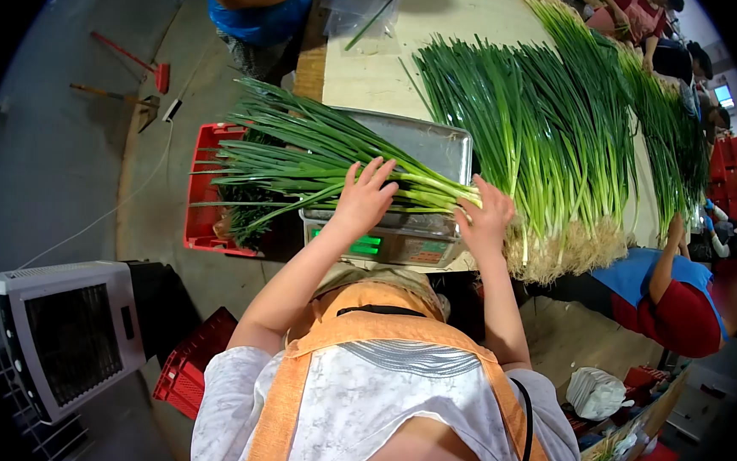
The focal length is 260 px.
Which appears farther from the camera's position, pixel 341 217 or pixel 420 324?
pixel 341 217

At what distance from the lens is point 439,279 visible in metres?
1.42

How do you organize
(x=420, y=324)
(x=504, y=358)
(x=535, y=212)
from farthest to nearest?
(x=535, y=212) → (x=504, y=358) → (x=420, y=324)

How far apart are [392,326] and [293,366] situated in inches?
4.24

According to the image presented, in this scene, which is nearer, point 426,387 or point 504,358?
point 426,387

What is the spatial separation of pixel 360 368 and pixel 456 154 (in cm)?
47.1

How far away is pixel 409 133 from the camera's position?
0.52 meters

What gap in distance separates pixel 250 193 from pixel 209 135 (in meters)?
0.55

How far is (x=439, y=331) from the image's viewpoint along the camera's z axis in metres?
0.26

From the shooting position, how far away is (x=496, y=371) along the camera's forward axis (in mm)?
225

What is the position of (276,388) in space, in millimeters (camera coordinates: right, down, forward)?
(-81, 138, 191)

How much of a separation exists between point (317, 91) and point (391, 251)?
478 mm

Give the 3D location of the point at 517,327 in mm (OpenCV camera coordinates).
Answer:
(257, 167, 379)

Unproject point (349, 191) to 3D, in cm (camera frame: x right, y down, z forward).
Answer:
(-3.1, -6.4, 43.0)

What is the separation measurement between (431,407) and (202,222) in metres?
1.37

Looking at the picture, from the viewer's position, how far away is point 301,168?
0.48 meters

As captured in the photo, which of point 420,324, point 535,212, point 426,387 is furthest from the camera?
point 535,212

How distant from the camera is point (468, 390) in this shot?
202 mm

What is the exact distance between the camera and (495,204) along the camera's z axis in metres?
0.41

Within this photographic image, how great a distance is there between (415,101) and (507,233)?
1.421ft

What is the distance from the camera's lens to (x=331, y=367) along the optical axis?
8.29 inches

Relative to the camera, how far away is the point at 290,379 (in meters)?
0.20

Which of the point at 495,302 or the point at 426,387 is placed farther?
the point at 495,302
